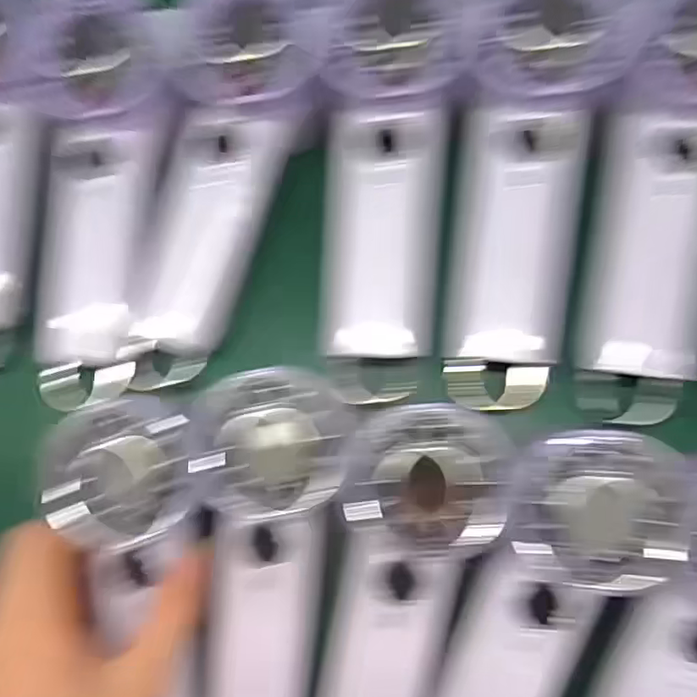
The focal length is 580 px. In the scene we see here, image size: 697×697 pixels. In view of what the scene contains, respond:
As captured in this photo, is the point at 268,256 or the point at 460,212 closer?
the point at 460,212

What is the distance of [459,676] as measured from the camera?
0.24 m

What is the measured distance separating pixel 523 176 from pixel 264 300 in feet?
0.46

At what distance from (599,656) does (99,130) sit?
0.33 m

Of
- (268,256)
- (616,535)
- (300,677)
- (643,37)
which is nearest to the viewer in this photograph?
(616,535)

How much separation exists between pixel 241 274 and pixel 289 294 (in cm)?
3.4

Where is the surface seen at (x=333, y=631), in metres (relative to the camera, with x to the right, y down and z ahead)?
(-0.007, 0.126, 0.243)

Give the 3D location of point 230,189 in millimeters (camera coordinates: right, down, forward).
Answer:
(-58, -76, 291)

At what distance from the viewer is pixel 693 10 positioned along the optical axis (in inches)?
10.66

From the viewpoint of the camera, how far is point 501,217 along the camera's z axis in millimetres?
287

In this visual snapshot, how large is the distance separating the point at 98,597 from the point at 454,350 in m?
0.20

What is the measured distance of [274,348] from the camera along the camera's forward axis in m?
0.32

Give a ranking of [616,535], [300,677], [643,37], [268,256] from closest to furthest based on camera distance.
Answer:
[616,535]
[300,677]
[643,37]
[268,256]

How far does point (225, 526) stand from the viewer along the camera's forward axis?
0.793ft

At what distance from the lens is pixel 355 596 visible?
24.0 cm

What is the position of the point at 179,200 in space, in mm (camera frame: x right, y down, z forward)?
(-84, -72, 290)

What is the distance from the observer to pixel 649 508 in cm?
22.0

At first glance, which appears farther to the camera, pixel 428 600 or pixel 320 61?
pixel 320 61

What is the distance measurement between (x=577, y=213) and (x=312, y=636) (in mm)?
227

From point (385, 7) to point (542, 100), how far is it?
0.264 ft

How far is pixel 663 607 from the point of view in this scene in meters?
0.23

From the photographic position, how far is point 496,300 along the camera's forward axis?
0.941ft

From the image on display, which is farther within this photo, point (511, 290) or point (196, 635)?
point (511, 290)
